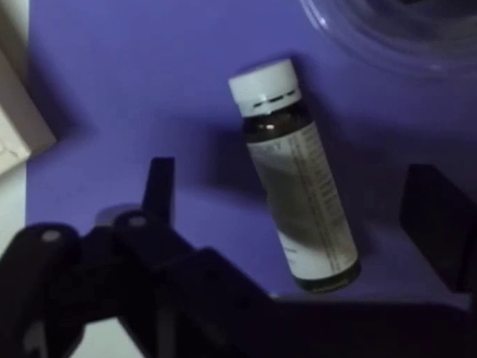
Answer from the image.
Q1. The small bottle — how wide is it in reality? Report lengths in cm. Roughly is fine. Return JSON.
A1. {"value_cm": 2}

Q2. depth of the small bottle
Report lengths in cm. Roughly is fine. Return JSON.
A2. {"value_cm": 17}

